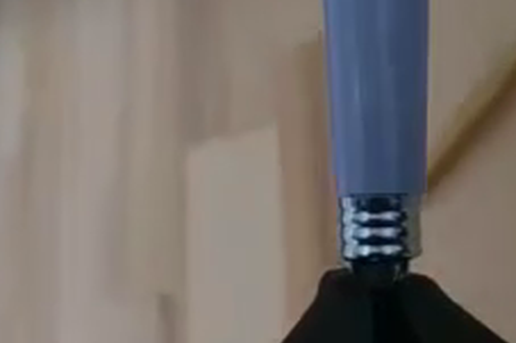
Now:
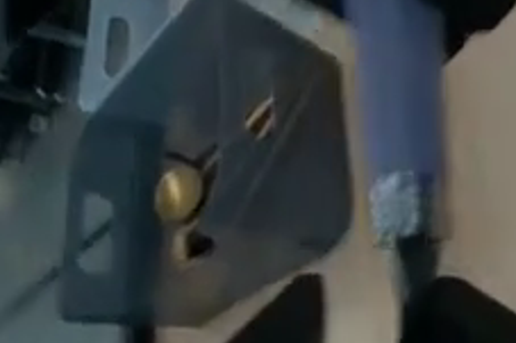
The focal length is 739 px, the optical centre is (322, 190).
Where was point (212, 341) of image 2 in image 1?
out of view
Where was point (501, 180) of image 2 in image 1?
out of view
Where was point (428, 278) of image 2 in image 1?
on the gripper
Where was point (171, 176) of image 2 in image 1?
out of view
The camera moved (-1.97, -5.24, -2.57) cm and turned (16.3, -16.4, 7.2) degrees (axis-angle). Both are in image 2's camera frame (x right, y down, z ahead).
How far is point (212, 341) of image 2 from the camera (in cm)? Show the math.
In image 1: out of view, so can't triangulate
Depth ≈ 44.7 cm
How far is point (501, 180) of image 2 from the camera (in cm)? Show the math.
In image 1: out of view, so can't triangulate
Depth ≈ 30.1 cm
